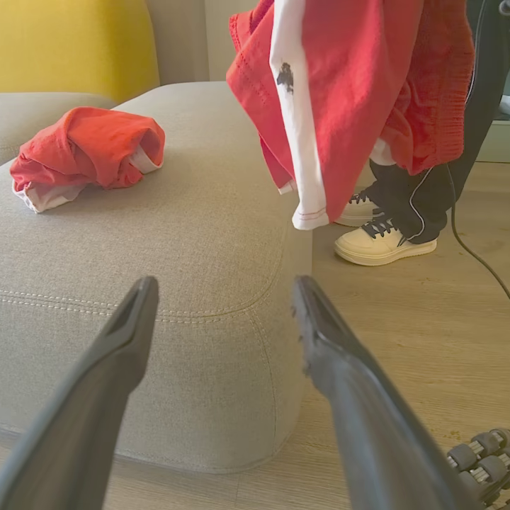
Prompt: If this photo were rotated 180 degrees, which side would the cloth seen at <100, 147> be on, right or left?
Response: right

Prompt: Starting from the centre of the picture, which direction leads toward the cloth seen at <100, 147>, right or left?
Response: left

